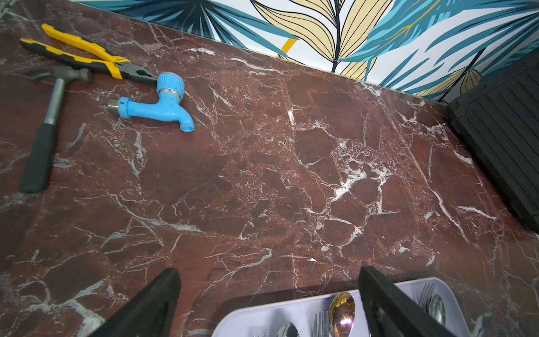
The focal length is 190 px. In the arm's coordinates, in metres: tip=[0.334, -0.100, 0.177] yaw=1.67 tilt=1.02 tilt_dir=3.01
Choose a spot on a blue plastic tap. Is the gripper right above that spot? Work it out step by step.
Blue plastic tap: pixel (167, 111)
Going straight down, the gripper lands at: (224, 278)
Offset right in the picture ≈ -0.107 m
Offset up in the picture ≈ 0.200 m
Picture right, in the arm's axes = (cos(yaw), sin(yaw)) = (cos(1.67), sin(1.67)) = (-0.099, 0.995)
Picture up, in the arm's axes = (-sin(yaw), cos(yaw)) = (-0.995, -0.099)
Move = offset right * picture right + offset up * picture up = -0.107 * (-0.099, 0.995) + 0.200 * (-0.995, -0.099) = (-0.188, -0.126) m
Goal = tip + move = (0.334, -0.100) + (-0.188, -0.126) = (0.146, -0.226) m
Length of the move = sqrt((-0.188)^2 + (-0.126)^2) = 0.226 m
Lined up (within 0.02 m)? 0.226 >= 0.02, so no
